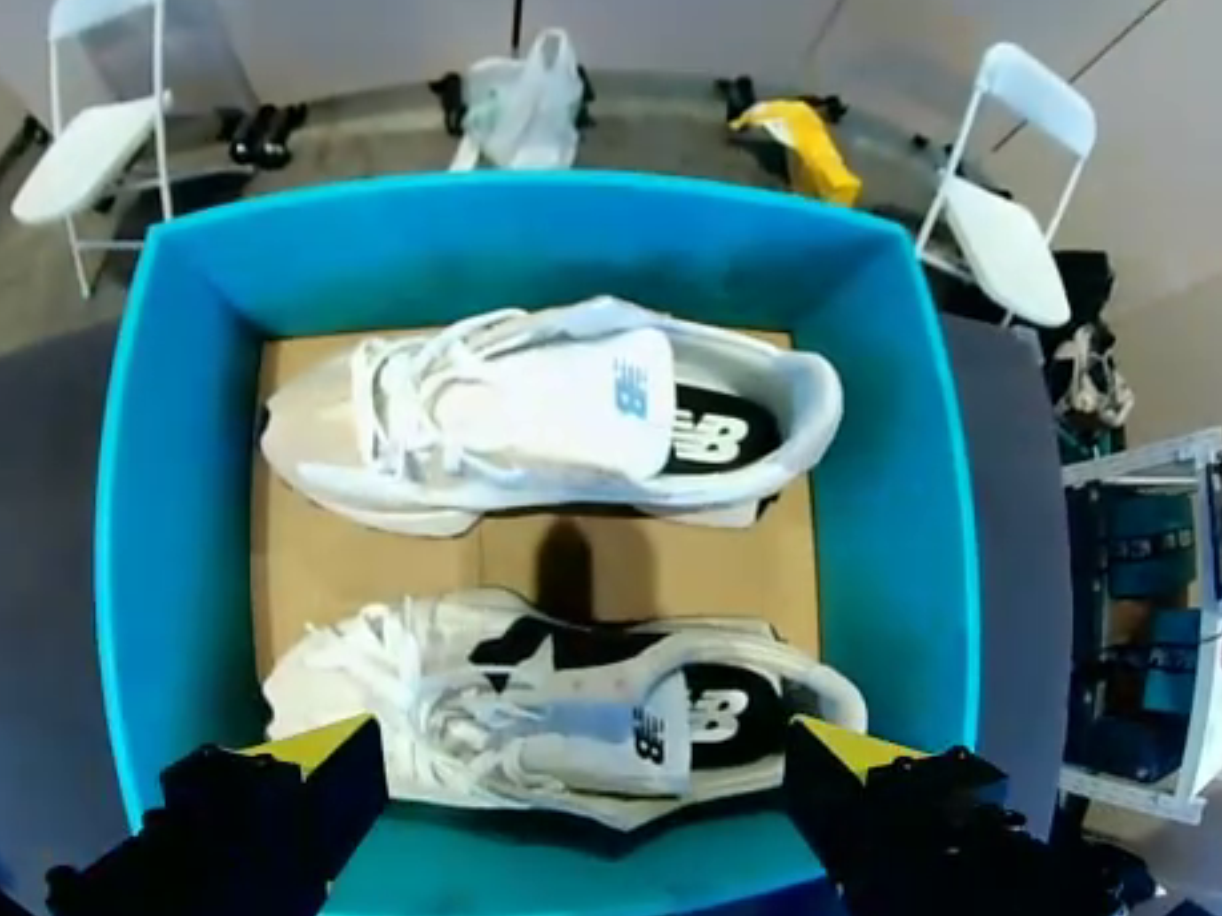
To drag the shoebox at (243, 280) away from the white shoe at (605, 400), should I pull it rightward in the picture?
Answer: no
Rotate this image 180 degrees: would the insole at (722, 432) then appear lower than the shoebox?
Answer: no
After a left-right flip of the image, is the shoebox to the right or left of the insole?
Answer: right
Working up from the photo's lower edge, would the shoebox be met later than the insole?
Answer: yes
